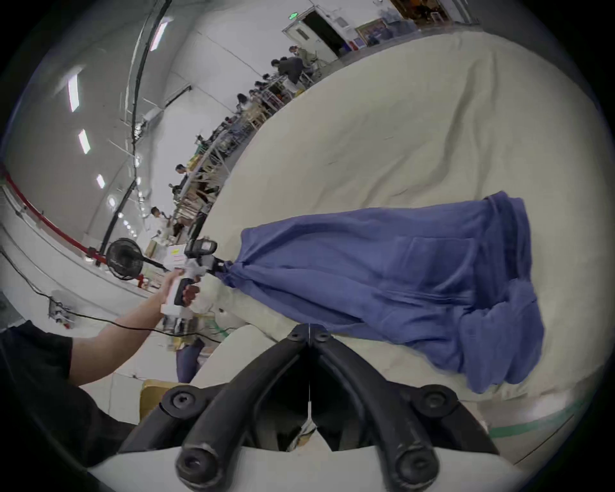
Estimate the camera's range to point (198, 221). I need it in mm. approximately 1827 mm
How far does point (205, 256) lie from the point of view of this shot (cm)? approximately 44 cm
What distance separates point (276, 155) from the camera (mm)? approximately 639 mm
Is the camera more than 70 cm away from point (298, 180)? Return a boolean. false
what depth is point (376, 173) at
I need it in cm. approximately 26 cm
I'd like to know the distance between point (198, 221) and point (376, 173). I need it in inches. approximately 82 in
